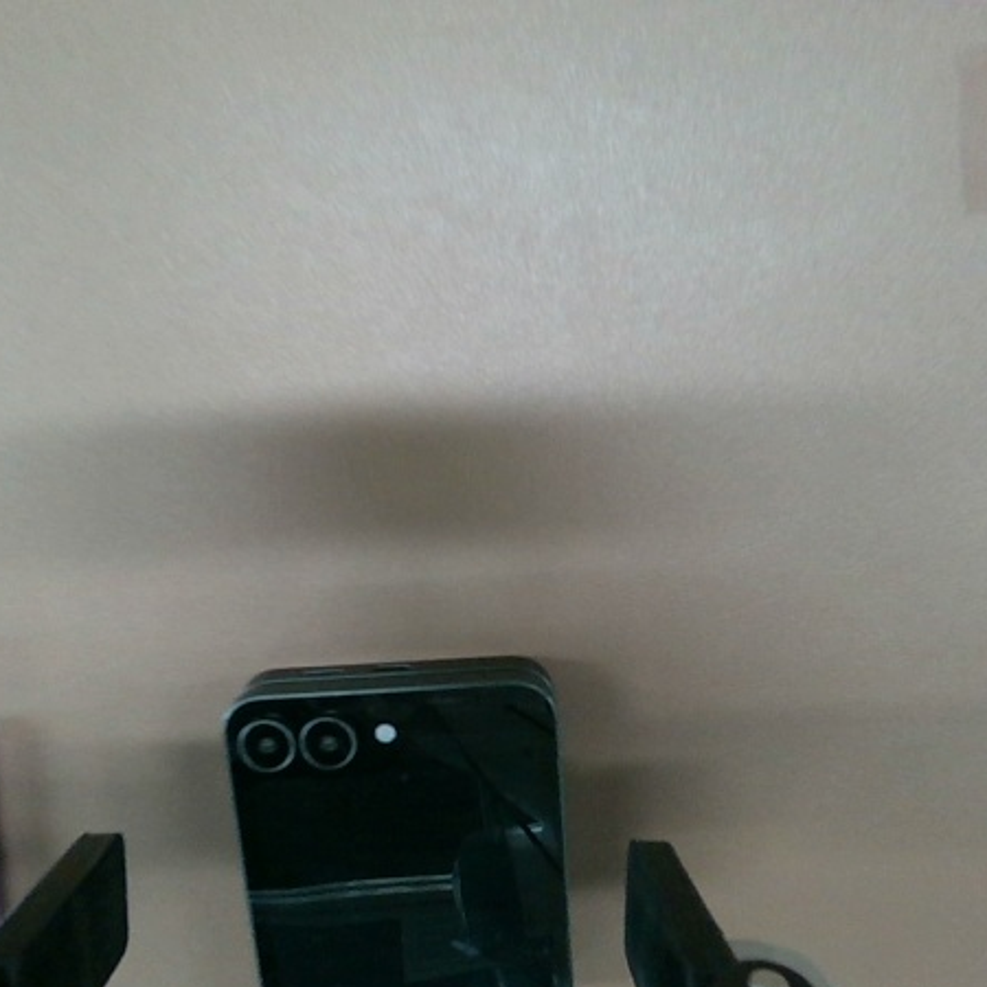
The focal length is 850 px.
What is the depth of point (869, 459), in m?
0.17
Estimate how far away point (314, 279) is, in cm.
17.3
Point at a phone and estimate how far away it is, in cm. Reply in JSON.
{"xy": [398, 788], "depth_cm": 17.9}
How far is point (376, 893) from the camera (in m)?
0.18
